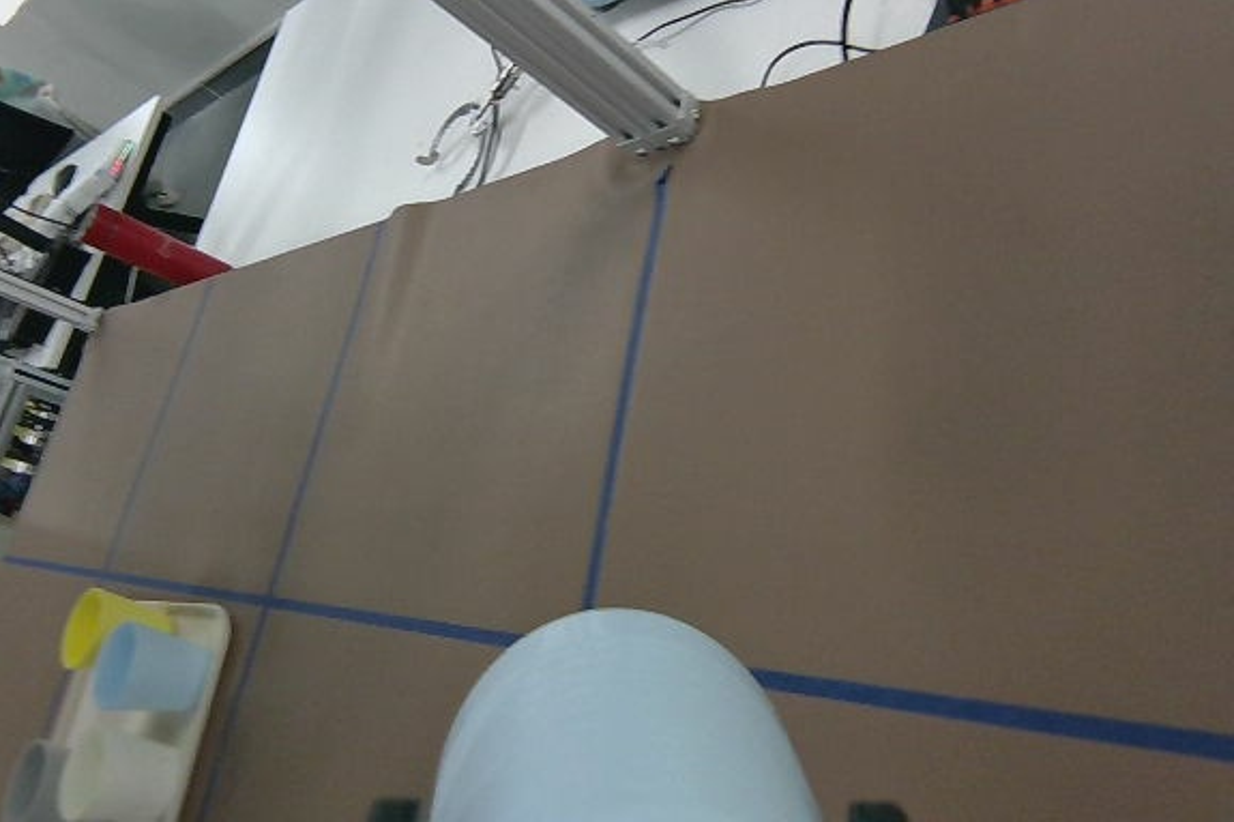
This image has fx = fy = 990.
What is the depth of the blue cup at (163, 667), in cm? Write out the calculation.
True size ~ 10.2 cm
Opposite edges: (95, 665), (209, 669)
Apparent size = sqrt((209 - 95)**2 + (669 - 665)**2) = 114 px
Distance from the camera = focal length * true size / apparent size = 990 * 10.2 / 114 = 88.6 cm
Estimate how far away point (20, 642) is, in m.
1.294
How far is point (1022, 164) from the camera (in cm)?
54.7
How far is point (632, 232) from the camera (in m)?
0.757
